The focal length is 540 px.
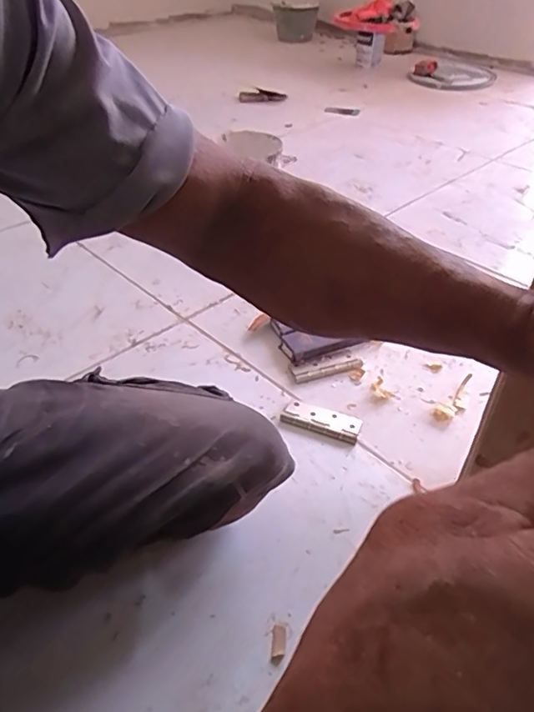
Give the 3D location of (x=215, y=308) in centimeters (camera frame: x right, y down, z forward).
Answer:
(-8.7, -8.1, 92.4)

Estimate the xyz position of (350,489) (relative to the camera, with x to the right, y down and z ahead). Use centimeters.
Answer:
(9.9, 15.8, 64.3)

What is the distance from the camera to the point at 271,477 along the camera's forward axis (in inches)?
20.70

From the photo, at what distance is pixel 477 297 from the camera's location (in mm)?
284

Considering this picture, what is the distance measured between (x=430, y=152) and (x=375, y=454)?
1.252 m

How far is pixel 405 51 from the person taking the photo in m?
2.546

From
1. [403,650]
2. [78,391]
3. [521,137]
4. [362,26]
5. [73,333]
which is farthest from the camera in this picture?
[362,26]

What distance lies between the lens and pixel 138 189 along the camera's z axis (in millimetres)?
284

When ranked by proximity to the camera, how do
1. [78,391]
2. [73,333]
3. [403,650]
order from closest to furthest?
1. [403,650]
2. [78,391]
3. [73,333]

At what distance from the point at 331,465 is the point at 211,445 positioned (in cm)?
21.8

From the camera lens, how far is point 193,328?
0.885 meters

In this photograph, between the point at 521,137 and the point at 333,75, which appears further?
the point at 333,75

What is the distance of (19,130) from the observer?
0.258m

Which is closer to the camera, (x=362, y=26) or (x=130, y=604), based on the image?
(x=130, y=604)

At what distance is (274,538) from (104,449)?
9.15 inches

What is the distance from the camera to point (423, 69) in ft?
7.066

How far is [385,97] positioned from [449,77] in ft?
1.009

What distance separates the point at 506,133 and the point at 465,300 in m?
1.675

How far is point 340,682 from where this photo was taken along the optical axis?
0.088m

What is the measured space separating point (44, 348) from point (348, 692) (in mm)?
844

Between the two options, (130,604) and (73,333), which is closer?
(130,604)

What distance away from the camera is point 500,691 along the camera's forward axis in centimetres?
7.5

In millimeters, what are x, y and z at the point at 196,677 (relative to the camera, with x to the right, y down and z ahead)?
(-64, 290, 490)
